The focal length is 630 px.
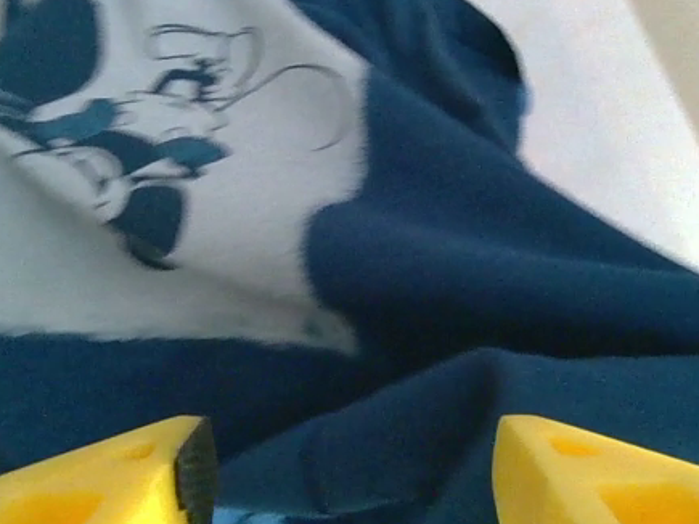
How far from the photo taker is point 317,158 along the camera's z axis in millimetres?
223

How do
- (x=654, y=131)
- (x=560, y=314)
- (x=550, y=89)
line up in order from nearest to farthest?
(x=560, y=314)
(x=550, y=89)
(x=654, y=131)

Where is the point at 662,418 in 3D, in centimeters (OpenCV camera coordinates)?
(5.9, 2.9, 12.1)

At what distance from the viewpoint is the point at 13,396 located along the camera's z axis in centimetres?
21.6

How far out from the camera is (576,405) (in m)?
0.121

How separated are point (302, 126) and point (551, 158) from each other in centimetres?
30.2

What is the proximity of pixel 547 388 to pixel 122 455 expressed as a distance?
0.079m

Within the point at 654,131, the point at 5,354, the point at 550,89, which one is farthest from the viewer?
the point at 654,131

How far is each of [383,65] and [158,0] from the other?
0.144 m

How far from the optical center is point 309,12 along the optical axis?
0.322m

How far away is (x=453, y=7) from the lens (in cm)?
42.5

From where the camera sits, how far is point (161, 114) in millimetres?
234

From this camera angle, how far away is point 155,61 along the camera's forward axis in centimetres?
24.9

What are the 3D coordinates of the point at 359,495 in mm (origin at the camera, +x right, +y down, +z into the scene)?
(2, 53, 149)

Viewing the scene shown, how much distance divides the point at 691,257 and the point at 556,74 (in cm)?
20.2

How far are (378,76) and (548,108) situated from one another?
0.307m

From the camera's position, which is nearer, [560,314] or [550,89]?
[560,314]

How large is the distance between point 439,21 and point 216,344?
29.1cm

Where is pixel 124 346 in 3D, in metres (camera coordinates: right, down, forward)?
(-0.080, 0.030, 0.225)

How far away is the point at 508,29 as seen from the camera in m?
0.488

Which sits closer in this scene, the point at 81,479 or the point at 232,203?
the point at 81,479

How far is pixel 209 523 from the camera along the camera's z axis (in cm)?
9.6

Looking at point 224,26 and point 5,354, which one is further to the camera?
point 224,26
